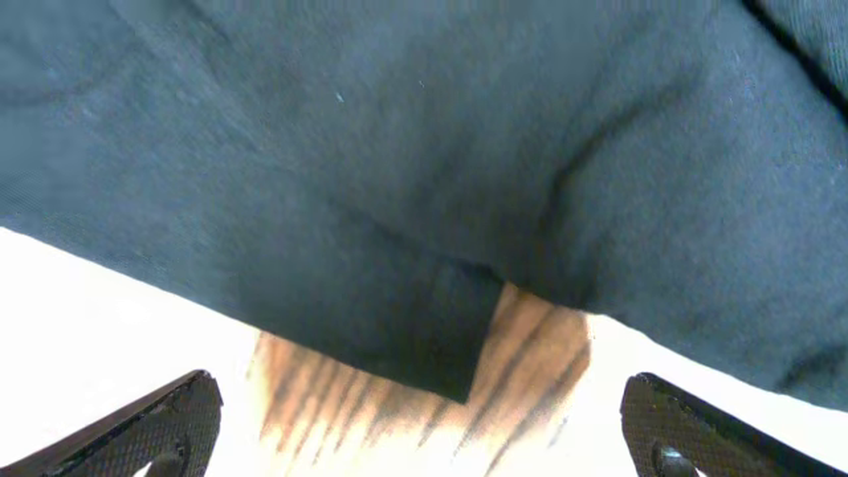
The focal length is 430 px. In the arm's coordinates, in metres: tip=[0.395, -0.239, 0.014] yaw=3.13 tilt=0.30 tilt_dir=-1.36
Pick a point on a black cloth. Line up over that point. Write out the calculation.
Black cloth: pixel (325, 163)
Where the gripper would land: (424, 360)
Error right in the picture ~ -0.027 m
Error up in the picture ~ 0.051 m
Picture right, in the arm's axes = (cos(yaw), sin(yaw)) = (cos(3.13), sin(3.13)) = (-1.000, 0.012)
Picture up, in the arm's axes = (-sin(yaw), cos(yaw)) = (-0.012, -1.000)
Move = error right * picture right + error up * picture up = -0.027 * (-1.000, 0.012) + 0.051 * (-0.012, -1.000) = (0.026, -0.051) m
Target = tip + move = (0.395, -0.239) + (0.026, -0.051) = (0.421, -0.290) m
Distance to move = sqrt(0.026**2 + (-0.051)**2) = 0.057 m
Lined up before moving (within 0.02 m)? 0.057 >= 0.02, so no
